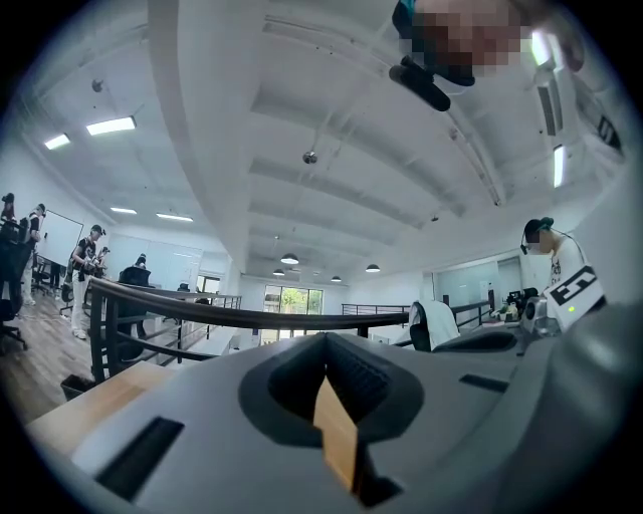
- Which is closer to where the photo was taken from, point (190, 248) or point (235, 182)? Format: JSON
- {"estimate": "point (235, 182)"}
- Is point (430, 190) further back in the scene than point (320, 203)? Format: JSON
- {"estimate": false}
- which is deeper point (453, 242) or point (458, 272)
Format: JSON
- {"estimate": "point (458, 272)"}
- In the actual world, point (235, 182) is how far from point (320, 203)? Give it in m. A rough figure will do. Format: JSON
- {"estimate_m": 2.2}
